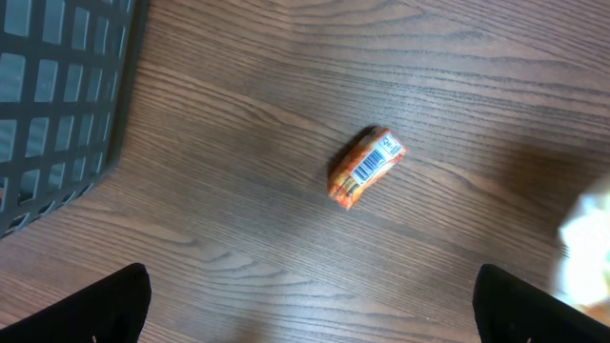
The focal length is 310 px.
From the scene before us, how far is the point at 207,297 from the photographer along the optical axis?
13.68 inches

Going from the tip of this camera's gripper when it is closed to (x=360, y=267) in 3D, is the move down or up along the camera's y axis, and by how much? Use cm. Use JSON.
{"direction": "down", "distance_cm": 6.7}

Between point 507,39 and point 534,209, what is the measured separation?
0.538ft

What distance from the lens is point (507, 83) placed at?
0.922 feet

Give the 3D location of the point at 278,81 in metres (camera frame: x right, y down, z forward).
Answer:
(-0.027, -0.087, 0.295)

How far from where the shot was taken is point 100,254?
0.346 meters

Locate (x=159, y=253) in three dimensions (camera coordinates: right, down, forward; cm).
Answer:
(-16.3, 9.0, 34.1)

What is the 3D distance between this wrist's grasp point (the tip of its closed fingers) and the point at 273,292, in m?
0.267

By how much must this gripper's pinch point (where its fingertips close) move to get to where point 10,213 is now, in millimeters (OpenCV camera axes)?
(-185, -8, 97)

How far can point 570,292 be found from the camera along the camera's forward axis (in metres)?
0.317

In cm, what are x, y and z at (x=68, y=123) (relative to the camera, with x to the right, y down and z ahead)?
(-16.9, -3.5, 21.7)

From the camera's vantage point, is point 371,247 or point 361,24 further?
point 371,247

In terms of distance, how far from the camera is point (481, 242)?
31.3 centimetres

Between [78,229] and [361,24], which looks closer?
[361,24]

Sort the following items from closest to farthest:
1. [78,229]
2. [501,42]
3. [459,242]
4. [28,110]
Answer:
[28,110] → [501,42] → [459,242] → [78,229]

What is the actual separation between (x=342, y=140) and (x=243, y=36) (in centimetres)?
13.5

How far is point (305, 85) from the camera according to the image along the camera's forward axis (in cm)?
29.4

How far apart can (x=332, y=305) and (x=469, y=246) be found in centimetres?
15.7

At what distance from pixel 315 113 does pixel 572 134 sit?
24.0 centimetres

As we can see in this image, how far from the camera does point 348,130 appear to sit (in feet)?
0.982

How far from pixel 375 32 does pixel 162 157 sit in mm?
242

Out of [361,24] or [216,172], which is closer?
[361,24]

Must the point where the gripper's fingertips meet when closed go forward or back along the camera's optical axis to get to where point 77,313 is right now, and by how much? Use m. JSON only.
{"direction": "back", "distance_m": 0.027}

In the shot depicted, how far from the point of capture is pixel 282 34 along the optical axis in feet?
0.939

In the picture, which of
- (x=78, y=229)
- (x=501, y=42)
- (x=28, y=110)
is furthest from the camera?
(x=78, y=229)

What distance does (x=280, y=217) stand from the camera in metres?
0.322

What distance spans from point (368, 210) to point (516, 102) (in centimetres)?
17.0
